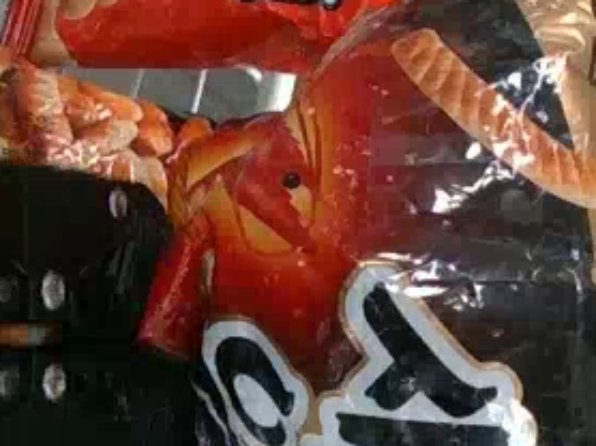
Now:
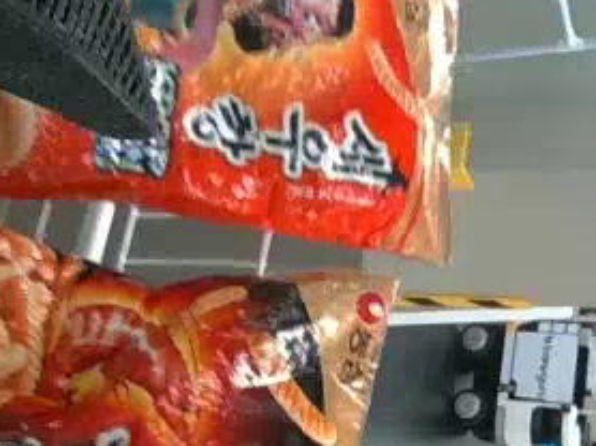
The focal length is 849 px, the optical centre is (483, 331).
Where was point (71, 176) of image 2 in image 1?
[201, 12]
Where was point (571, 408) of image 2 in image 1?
out of view
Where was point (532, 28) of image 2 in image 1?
out of view
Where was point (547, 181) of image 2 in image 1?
out of view
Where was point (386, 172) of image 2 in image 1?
out of view
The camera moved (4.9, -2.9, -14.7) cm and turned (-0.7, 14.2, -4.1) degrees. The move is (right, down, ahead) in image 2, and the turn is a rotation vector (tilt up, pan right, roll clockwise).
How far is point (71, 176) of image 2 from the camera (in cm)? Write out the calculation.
In image 1: (201, 12)
Lens distortion: small
Without the rotation = (201, 12) rotated by (0.7, -14.2, 4.1) degrees = (-33, -70)
Parallax in y = -70 - 176 = -246 px
Pixels from centre = -70 - 331 = -401 px
Depth = (focal length * move down - pixels from centre * move ahead) / parallax = (849 * (-2.9) - (-401) * (-14.7)) / (-246) = (-2462.1 - 5894.7) / (-246) = -8356.8 / (-246) = 34.0 cm
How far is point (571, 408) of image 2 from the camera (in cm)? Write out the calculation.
In image 1: out of view, so can't triangulate
Depth: about 413.7 cm
